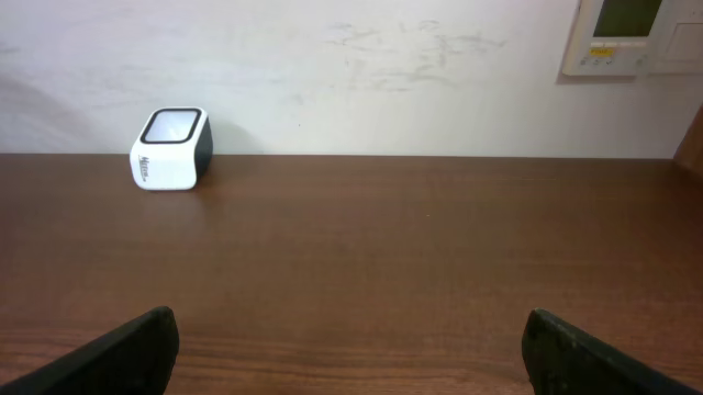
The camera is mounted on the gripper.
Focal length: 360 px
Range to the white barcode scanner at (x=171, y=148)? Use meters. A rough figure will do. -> About 0.49 m.
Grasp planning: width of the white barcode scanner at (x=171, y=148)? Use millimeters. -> About 114 mm.
